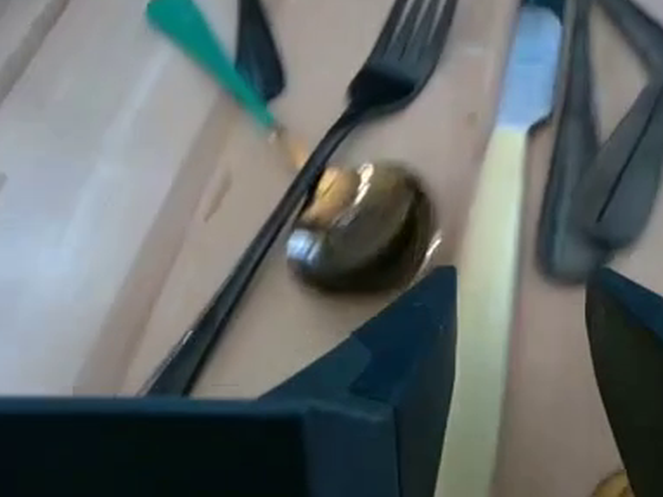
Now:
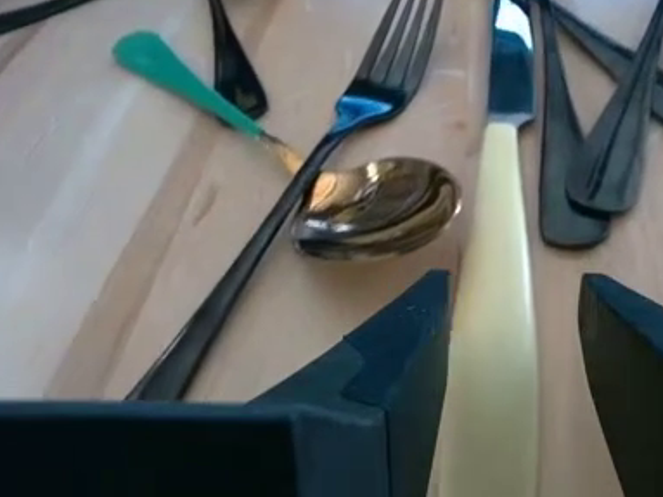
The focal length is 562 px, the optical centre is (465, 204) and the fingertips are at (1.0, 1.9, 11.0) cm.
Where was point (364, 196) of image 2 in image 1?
[352, 211]
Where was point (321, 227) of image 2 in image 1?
[308, 243]
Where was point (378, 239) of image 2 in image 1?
[359, 270]
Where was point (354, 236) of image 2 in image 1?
[337, 263]
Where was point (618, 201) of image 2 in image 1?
[623, 231]
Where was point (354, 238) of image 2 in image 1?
[337, 265]
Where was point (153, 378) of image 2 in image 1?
[158, 380]
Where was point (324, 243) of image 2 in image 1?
[310, 265]
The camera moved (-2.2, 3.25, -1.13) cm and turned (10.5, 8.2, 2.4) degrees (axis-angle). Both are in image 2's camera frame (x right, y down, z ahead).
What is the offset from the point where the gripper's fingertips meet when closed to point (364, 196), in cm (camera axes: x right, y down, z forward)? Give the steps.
Match in image 1: (352, 211)
Lens distortion: small
With the camera's turn undone = (352, 211) rotated by (-10.5, -8.2, -2.4) degrees = (264, 325)
Shift in y = 325 - 196 = 129 px
Pixels from centre = 325 - 204 = 121 px
Depth = (focal length * move down - pixels from centre * move ahead) / shift = (562 * 3.25 - 121 * (-1.13)) / 129 = (1826.5 - (-136.73)) / 129 = 1963.23 / 129 = 15.2 cm
Right of the camera = (x - centre x) * depth / focal length = (364 - 465) * 15.2 / 562 = -2.7 cm
Down from the camera = (y - centre y) * depth / focal length = (196 - 204) * 15.2 / 562 = -0.2 cm
From the fingertips = (right, down, depth) - fingertips = (-2.7, -0.2, 15.2) - (1.0, 1.9, 11.0) = (-3.7, -2.1, 4.2) cm
Between the fingers? no
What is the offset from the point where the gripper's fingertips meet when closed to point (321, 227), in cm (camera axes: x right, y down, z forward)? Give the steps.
Match in image 1: (308, 243)
Lens distortion: small
With the camera's turn undone = (308, 243) rotated by (-10.5, -8.2, -2.4) degrees = (214, 363)
Shift in y = 363 - 227 = 136 px
Pixels from centre = 363 - 204 = 159 px
Depth = (focal length * move down - pixels from centre * move ahead) / shift = (562 * 3.25 - 159 * (-1.13)) / 136 = (1826.5 - (-179.67)) / 136 = 2006.17 / 136 = 14.8 cm
Right of the camera = (x - centre x) * depth / focal length = (321 - 465) * 14.8 / 562 = -3.8 cm
Down from the camera = (y - centre y) * depth / focal length = (227 - 204) * 14.8 / 562 = 0.6 cm
From the fingertips = (right, down, depth) - fingertips = (-3.8, 0.6, 14.8) - (1.0, 1.9, 11.0) = (-4.8, -1.3, 3.8) cm
Between the fingers? no
